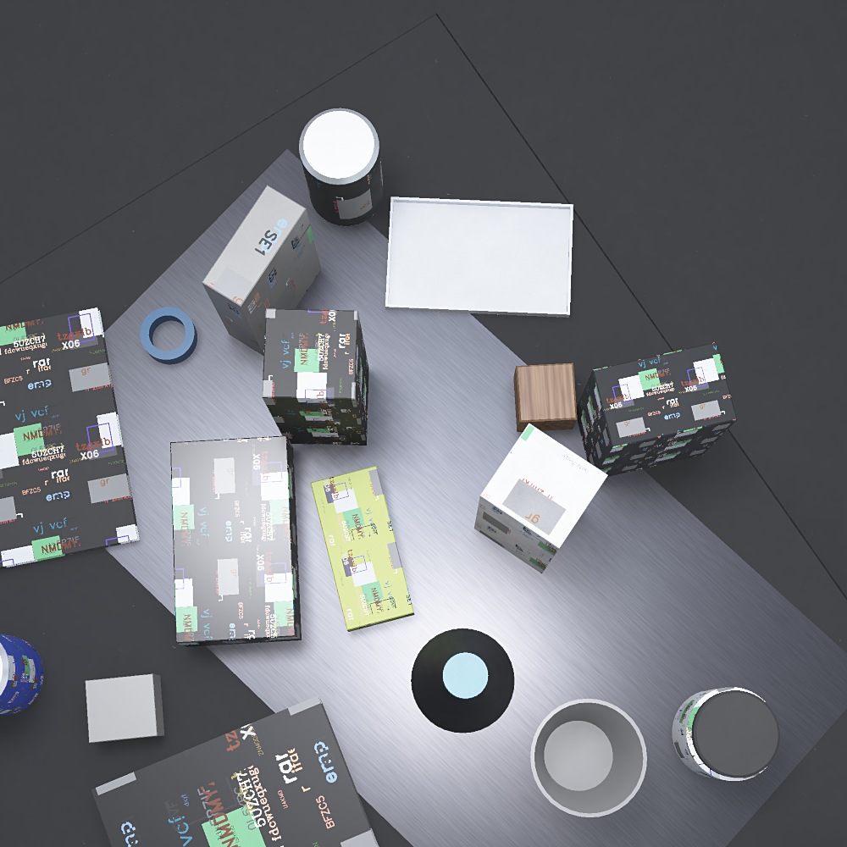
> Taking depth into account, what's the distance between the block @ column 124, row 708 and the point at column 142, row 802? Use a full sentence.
The point at column 142, row 802 lies at a distance from the block @ column 124, row 708 of about 8 cm.
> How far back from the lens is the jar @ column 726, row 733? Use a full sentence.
The jar @ column 726, row 733 appears at a camera distance of 127 cm.
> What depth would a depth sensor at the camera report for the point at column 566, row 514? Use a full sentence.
By my estimate, the point at column 566, row 514 is 120 cm from the camera.
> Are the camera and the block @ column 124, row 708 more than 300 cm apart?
Nope.
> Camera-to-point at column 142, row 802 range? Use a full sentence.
The point at column 142, row 802 has a depth from the camera of 134 cm.
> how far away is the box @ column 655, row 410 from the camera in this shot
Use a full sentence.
The camera sees the box @ column 655, row 410 at a depth of 125 cm.
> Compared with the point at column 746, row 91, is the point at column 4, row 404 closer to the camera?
Yep.
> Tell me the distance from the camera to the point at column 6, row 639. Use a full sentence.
Relative to the camera, the point at column 6, row 639 sits at a depth of 131 cm.
